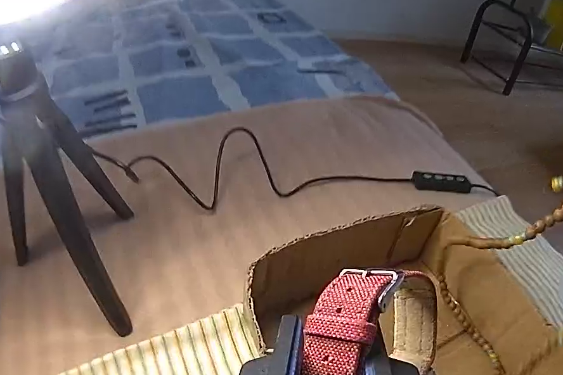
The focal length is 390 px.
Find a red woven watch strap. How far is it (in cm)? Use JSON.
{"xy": [340, 331], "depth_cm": 10.0}
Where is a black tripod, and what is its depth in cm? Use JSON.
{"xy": [53, 185], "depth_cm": 18.7}
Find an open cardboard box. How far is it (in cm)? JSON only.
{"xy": [535, 337], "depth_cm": 24.0}
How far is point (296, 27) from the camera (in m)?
0.765
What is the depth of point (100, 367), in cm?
21.6
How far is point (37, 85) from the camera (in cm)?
16.0
